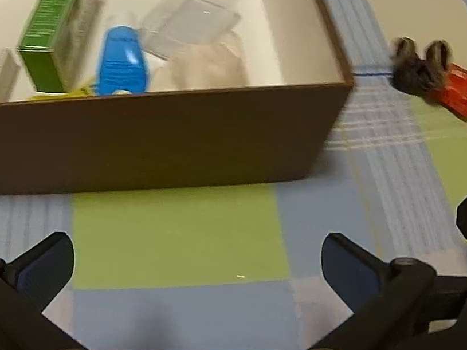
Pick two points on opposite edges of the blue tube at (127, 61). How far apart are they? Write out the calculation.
Physical span ≈ 3.9 cm
Endpoints: (99, 61), (146, 61)
Apparent span = 146 - 99 = 47 px
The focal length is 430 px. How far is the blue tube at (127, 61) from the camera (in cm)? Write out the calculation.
Distance = focal length * physical span / apparent span = 430 * 3.9 / 47 = 35.7 cm
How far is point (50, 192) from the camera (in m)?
0.304
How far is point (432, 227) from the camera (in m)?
0.294
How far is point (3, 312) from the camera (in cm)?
7.1
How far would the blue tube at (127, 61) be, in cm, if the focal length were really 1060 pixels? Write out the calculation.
Distance = focal length * physical span / apparent span = 1060 * 3.9 / 47 = 88.0 cm
